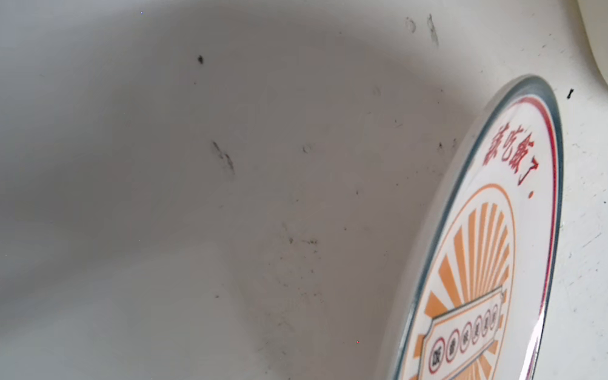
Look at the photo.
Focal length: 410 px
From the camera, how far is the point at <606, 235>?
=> Looking through the camera, the point at <606, 235> is about 21.4 cm away.
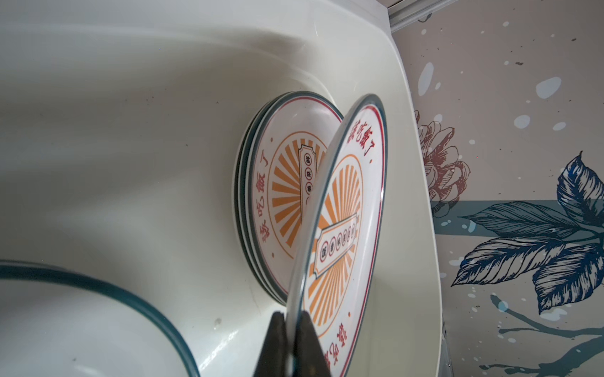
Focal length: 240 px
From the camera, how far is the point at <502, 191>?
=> Looking through the camera, the point at <502, 191> is about 54.0 cm away.
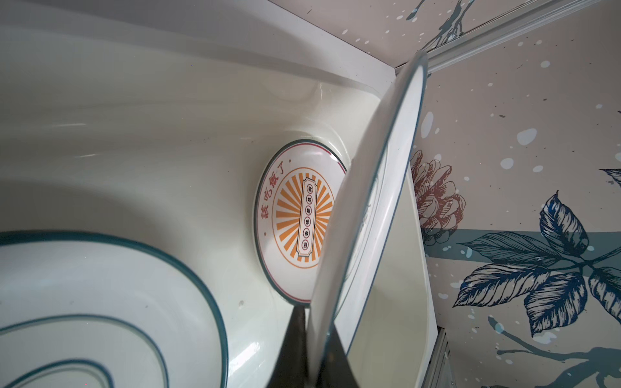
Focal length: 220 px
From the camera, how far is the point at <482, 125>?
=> Looking through the camera, the point at <482, 125> is about 52.1 cm away.
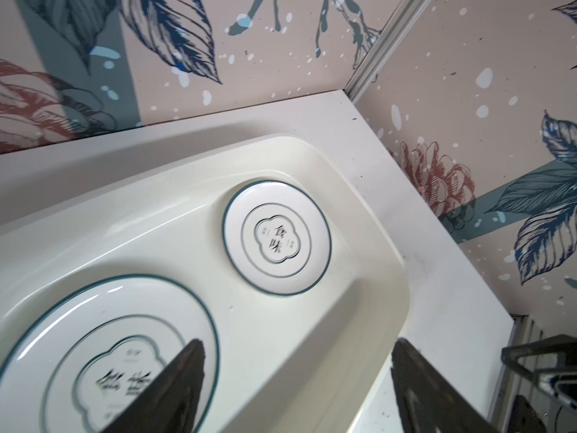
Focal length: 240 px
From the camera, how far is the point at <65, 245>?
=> Looking through the camera, the point at <65, 245> is about 26.1 cm away.
